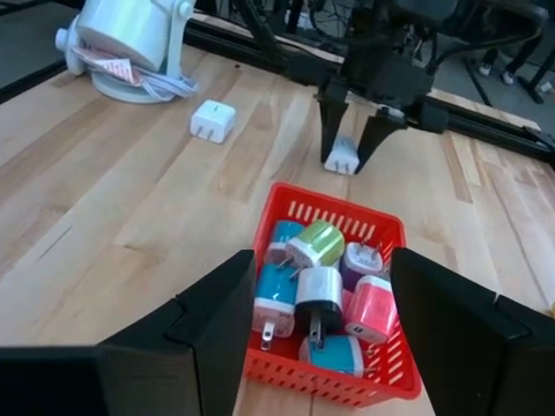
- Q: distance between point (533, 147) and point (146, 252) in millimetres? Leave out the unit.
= 632
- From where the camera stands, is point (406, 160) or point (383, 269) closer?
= point (383, 269)
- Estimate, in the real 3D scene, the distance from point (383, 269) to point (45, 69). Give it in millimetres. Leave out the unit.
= 458
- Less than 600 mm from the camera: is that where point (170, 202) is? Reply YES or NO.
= YES.
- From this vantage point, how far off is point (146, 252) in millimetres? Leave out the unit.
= 305
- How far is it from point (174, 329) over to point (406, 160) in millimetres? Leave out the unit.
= 495
